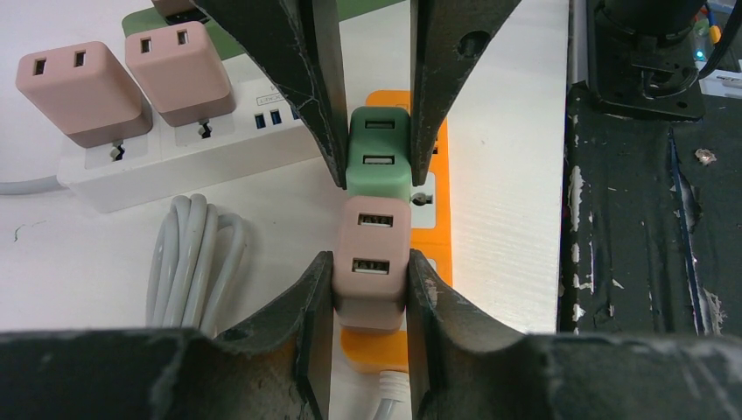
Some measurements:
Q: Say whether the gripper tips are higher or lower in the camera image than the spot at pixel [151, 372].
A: higher
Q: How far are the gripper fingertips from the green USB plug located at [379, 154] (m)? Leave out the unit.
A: 0.041
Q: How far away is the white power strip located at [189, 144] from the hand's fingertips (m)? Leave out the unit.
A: 0.135
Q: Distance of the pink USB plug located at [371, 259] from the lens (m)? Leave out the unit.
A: 0.125
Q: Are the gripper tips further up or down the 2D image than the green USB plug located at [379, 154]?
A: down
